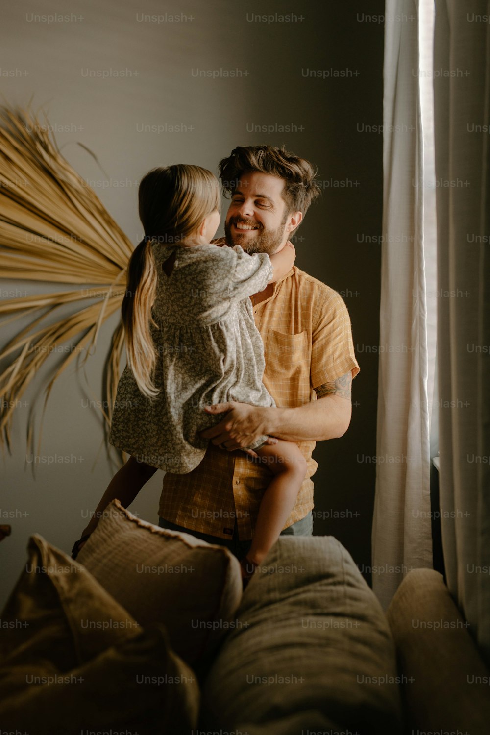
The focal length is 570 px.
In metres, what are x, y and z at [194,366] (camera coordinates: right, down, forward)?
(-0.13, 0.00, 1.44)

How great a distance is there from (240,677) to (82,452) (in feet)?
5.81

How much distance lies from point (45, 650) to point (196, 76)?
7.55 feet

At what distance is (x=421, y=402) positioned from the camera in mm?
1901

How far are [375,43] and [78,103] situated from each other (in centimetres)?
129

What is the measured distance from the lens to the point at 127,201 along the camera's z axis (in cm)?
243

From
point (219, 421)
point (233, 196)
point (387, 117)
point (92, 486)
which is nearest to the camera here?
point (219, 421)

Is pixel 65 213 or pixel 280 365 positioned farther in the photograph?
pixel 65 213

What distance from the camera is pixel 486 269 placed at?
3.23ft

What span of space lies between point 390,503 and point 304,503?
1.76 feet

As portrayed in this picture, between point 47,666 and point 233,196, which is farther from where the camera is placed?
point 233,196

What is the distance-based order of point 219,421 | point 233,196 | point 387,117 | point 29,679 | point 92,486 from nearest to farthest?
point 29,679
point 219,421
point 233,196
point 387,117
point 92,486

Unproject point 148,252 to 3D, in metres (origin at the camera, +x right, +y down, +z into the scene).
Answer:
(-0.25, -0.30, 1.46)

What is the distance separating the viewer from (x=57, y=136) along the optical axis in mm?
2326

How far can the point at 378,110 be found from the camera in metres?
2.45

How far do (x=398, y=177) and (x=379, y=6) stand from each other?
97cm

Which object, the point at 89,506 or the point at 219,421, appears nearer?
the point at 219,421

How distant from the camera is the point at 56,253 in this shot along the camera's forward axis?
2.36m

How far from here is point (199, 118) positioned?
8.09 ft

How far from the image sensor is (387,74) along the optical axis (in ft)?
6.69

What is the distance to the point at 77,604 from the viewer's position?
0.90m

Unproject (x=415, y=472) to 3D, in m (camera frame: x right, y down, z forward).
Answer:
(0.57, 0.35, 1.89)

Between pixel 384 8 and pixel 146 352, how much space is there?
194cm
